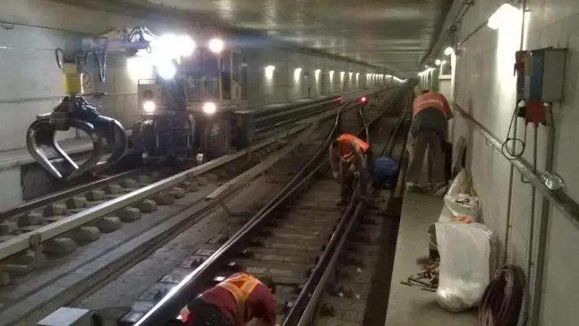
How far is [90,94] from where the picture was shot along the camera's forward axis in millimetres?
9562

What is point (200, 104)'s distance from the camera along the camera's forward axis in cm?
1495

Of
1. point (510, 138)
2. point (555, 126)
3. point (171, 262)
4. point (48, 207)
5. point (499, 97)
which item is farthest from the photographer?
point (48, 207)

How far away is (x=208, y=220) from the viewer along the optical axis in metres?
9.33

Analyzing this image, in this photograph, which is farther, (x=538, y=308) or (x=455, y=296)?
(x=455, y=296)

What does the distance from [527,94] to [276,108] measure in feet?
71.2

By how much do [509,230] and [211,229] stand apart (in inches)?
207

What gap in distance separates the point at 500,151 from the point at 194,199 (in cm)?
679

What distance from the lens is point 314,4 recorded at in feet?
44.4

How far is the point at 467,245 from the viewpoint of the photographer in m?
5.01

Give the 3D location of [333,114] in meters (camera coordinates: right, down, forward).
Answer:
(1.84, -2.03, 23.58)

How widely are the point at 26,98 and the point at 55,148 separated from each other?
2658mm

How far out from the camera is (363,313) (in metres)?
6.05

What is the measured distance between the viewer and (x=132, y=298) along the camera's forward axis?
6.26 metres

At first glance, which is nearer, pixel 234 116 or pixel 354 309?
pixel 354 309

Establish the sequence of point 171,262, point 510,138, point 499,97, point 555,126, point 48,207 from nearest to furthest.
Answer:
point 555,126
point 510,138
point 499,97
point 171,262
point 48,207

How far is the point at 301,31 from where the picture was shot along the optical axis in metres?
20.5

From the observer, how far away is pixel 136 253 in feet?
24.5

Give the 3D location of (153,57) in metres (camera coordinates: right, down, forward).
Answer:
(-3.76, -2.91, 15.45)

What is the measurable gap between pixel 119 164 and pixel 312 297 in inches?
356

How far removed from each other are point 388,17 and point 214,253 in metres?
11.1

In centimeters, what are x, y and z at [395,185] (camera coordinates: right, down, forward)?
(226, 48, 1191)
